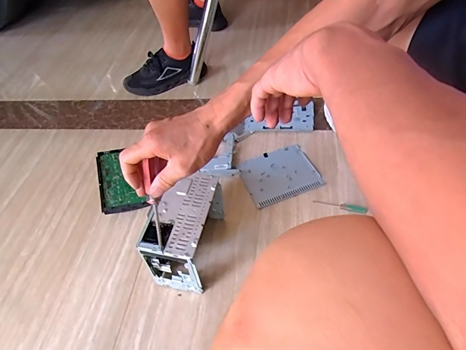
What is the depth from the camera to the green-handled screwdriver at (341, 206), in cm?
75.4
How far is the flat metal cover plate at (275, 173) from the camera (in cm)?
84.0
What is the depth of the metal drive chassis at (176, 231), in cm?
65.4
